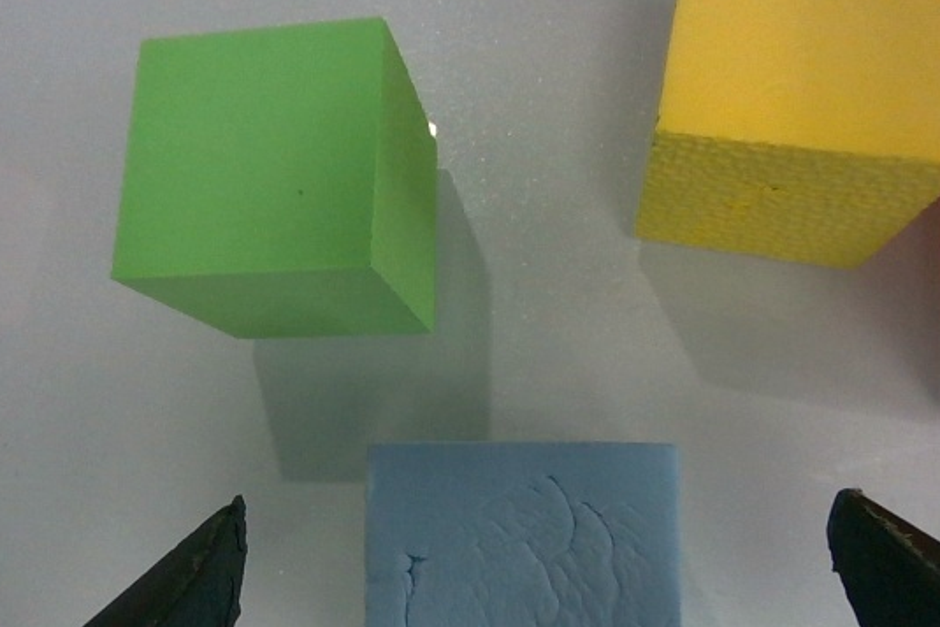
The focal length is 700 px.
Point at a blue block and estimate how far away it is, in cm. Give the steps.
Pixel: (522, 596)
Opposite edges: (366, 606), (679, 606)
Span in the image = 679 - 366 = 313 px
Actual span: about 5.7 cm
Distance from the camera = focal length * actual span / span in the image = 700 * 5.7 / 313 = 12.7 cm
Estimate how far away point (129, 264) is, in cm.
15.6
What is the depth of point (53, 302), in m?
0.234
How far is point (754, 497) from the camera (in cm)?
18.7
